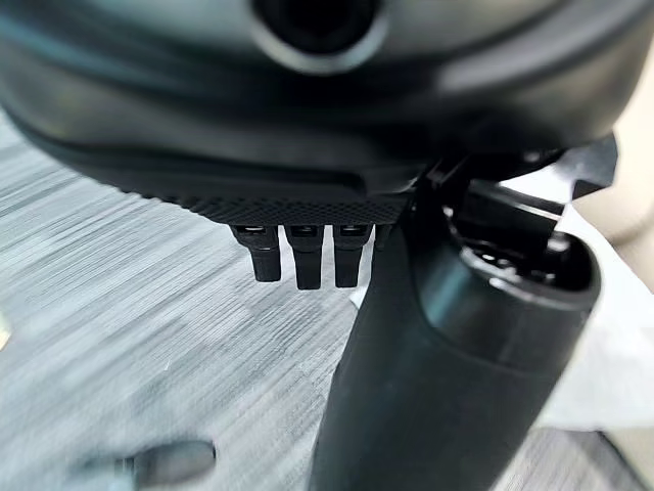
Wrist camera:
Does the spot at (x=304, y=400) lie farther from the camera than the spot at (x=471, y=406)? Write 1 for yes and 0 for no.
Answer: 1
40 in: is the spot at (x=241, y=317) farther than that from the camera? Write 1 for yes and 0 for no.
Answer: 0
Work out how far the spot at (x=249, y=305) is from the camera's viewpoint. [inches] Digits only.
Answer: 26.9
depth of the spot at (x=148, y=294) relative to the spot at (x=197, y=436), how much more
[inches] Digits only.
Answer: 4.9
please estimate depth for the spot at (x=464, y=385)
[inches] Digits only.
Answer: 2.6
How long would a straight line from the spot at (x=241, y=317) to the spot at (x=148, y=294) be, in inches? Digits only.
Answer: 8.2
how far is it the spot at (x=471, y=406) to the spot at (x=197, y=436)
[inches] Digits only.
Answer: 24.7
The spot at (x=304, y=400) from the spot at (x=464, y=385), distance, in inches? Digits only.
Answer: 23.7
